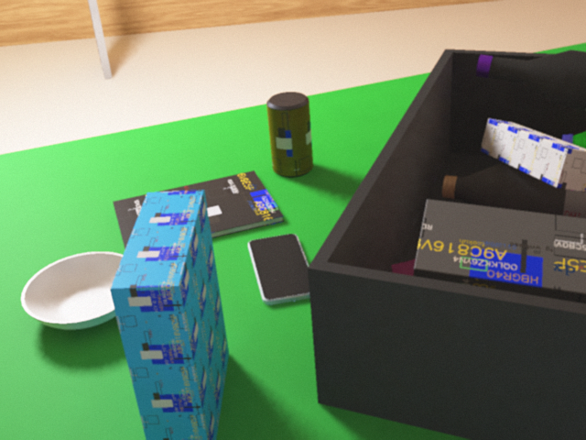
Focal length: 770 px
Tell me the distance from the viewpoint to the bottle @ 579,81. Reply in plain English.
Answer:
Maybe 101.5 cm.
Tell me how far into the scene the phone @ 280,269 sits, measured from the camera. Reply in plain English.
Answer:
Around 98.8 cm.
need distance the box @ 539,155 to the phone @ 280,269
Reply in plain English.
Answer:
I get 34.5 cm.
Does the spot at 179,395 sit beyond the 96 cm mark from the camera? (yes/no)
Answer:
No.
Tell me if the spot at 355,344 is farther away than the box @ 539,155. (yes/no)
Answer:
No.
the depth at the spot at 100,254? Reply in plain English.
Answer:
Depth: 100.0 cm.
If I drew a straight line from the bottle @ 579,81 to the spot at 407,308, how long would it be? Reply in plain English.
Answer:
roughly 49.9 cm
